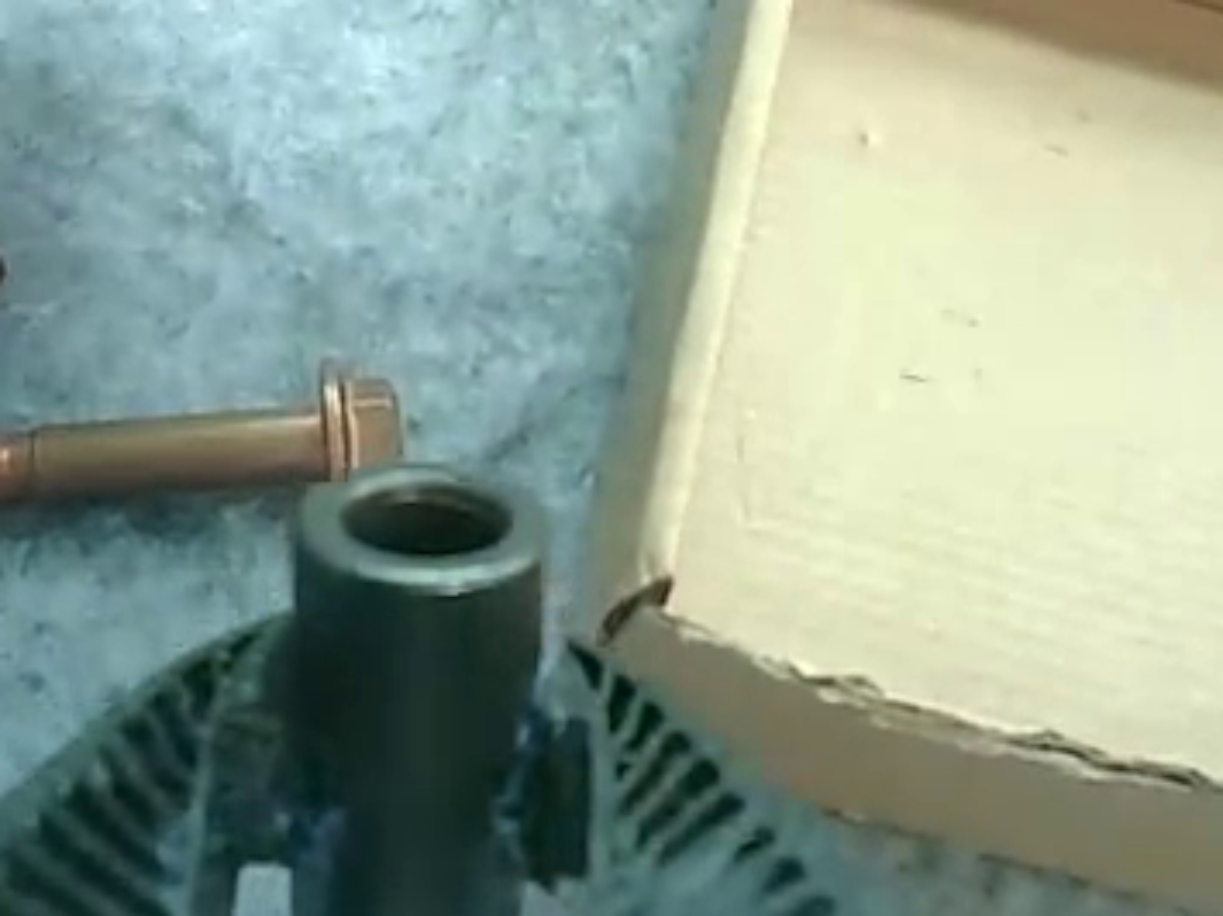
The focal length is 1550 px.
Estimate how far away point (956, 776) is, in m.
0.16
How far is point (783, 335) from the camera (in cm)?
22.2
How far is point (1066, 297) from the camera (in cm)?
23.2
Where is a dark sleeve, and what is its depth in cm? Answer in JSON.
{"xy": [418, 600], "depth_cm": 10.6}
